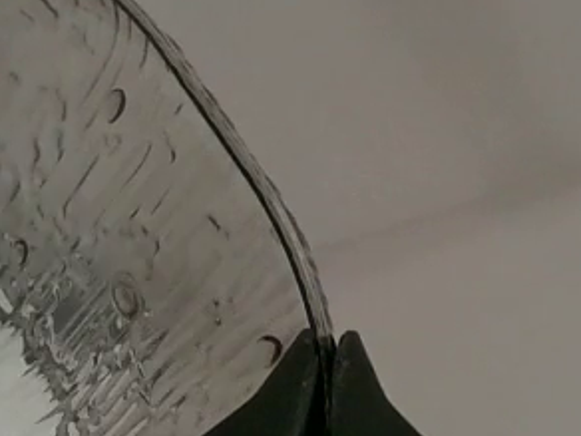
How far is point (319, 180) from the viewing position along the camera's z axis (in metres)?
0.519

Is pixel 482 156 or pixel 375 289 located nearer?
pixel 482 156

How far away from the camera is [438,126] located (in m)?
0.472

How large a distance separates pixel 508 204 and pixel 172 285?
0.384 m

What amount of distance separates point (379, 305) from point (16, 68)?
38.1cm

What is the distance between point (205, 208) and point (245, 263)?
1.6cm

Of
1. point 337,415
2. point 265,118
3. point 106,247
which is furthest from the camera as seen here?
point 265,118

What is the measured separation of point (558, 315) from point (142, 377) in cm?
33.8

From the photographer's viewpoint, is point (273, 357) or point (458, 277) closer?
point (273, 357)

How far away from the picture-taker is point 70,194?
0.645 feet

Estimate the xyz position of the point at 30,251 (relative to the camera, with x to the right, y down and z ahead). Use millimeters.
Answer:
(-68, 9, 213)

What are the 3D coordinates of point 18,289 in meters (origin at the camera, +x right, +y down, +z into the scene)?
(-0.074, 0.020, 0.220)

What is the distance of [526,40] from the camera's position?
417 millimetres

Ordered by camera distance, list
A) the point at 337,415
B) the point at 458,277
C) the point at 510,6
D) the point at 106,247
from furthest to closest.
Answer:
the point at 458,277 → the point at 510,6 → the point at 106,247 → the point at 337,415

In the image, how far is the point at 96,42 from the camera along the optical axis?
0.591 feet

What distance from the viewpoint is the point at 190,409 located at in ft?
0.600

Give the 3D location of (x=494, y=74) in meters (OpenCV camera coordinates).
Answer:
(0.116, -0.081, 0.438)

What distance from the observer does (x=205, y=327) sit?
17.5cm

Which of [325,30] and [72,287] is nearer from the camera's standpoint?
[72,287]

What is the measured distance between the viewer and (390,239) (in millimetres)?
561

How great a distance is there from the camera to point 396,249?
55.5 cm

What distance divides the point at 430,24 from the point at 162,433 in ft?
0.948

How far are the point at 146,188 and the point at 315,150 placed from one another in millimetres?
322
